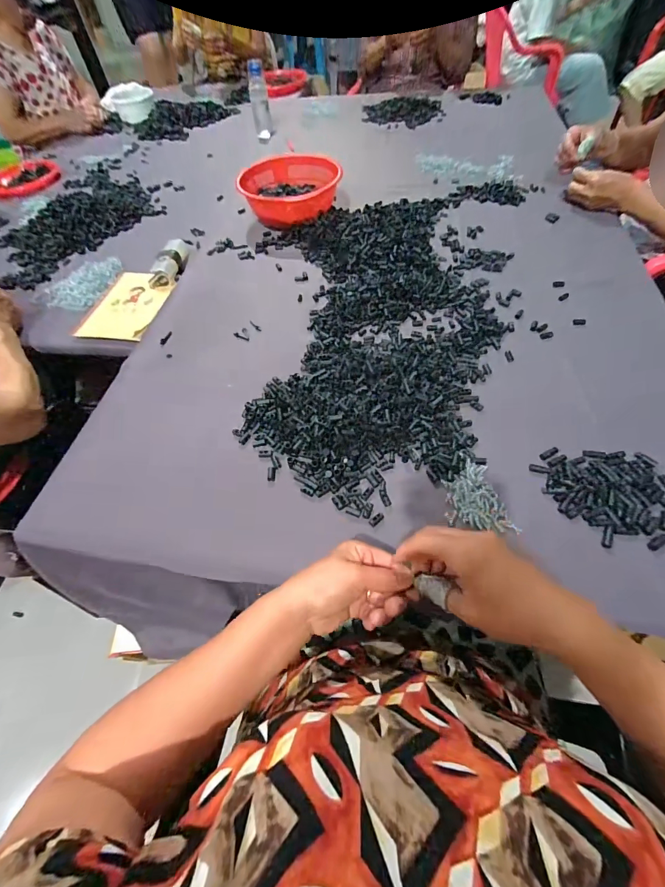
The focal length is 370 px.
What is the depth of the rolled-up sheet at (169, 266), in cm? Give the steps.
Edges: (180, 239), (158, 287)
True size ≈ 11.5 cm
Size in pixels = sqrt((180 - 158)^2 + (287 - 239)^2) = 53 px
Distance from the camera = focal length * true size / size in pixels = 370 * 11.5 / 53 = 80.3 cm
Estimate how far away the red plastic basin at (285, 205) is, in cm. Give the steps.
Edges: (235, 182), (340, 182)
True size ≈ 25.0 cm
Size in pixels = 340 - 235 = 105 px
Distance from the camera = focal length * true size / size in pixels = 370 * 25.0 / 105 = 88.1 cm
